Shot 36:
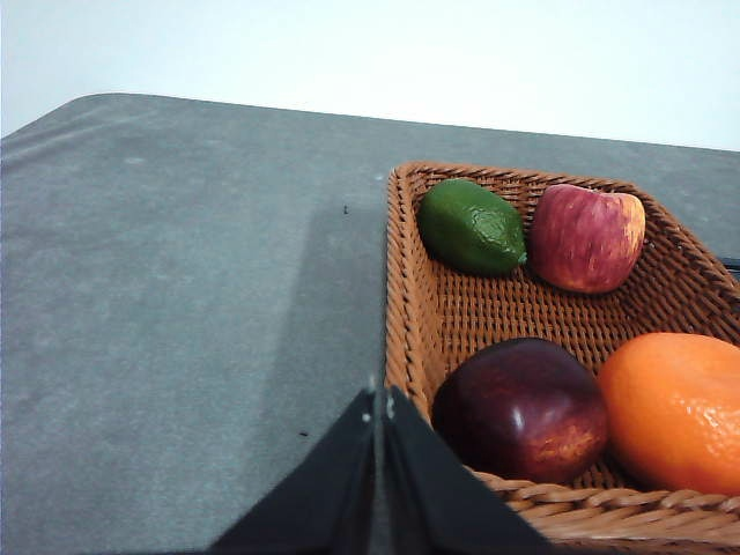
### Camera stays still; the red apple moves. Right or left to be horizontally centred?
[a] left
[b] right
a

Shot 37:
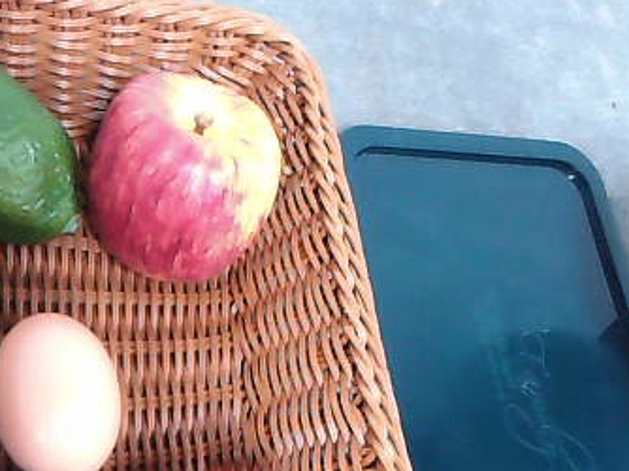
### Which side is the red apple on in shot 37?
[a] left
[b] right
a

